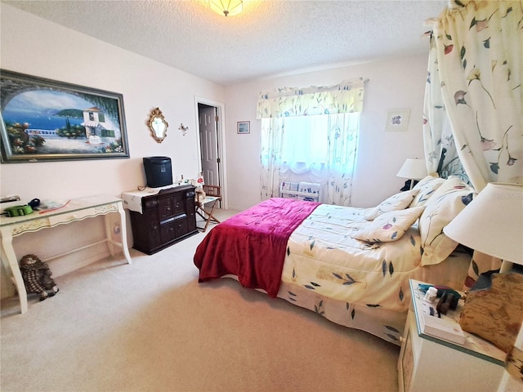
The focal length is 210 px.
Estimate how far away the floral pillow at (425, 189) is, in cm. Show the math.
Edge pixels: (436, 176), (409, 206)
Physical size ≈ 35.1 cm
Size in the image = sqrt((436 - 409)^2 + (206 - 176)^2) = 40 px
Depth = focal length * physical size / size in the image = 210 * 35.1 / 40 = 184.3 cm
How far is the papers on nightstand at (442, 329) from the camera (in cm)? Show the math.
Edge pixels: (423, 324), (465, 336)
Physical size ≈ 18.6 cm
Size in the image = sqrt((465 - 423)^2 + (336 - 324)^2) = 44 px
Depth = focal length * physical size / size in the image = 210 * 18.6 / 44 = 88.8 cm
